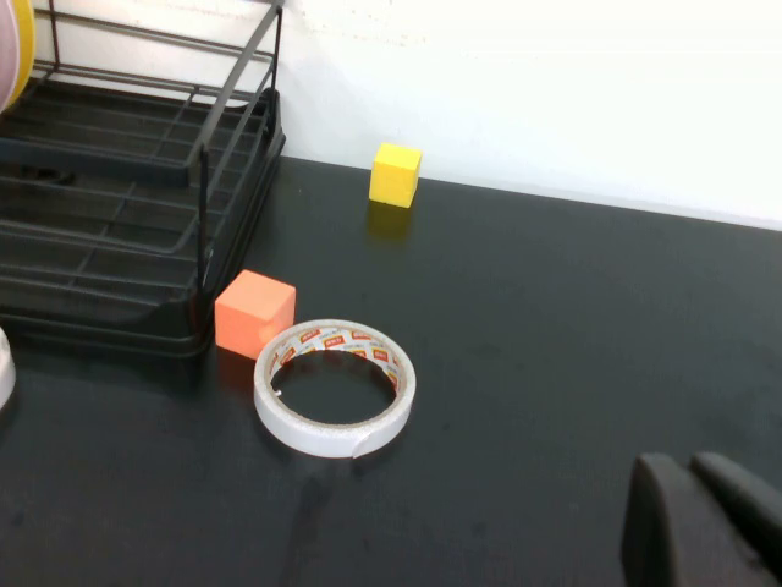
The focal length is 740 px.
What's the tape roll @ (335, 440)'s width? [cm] ~9.2 centimetres.
